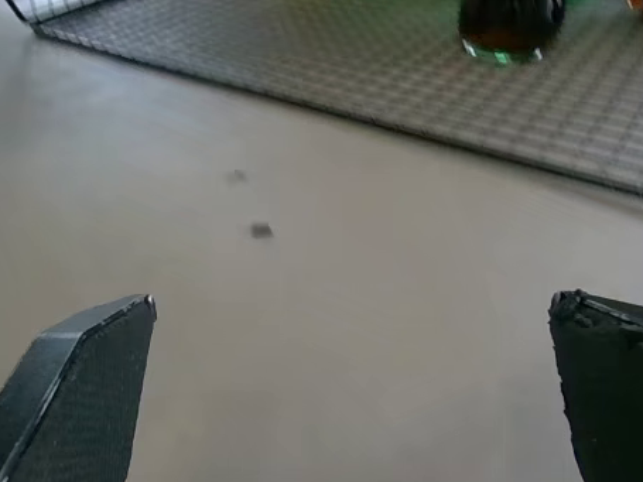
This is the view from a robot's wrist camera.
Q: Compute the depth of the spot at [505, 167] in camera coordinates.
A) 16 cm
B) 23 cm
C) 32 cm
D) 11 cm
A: B)
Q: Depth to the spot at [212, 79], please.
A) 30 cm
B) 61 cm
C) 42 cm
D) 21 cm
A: A)
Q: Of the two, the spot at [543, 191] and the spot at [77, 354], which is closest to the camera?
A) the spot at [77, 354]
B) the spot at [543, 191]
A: A)
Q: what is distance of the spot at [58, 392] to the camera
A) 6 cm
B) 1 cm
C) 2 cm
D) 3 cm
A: A)
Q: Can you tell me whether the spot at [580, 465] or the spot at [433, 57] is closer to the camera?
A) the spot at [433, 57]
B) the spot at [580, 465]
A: B)
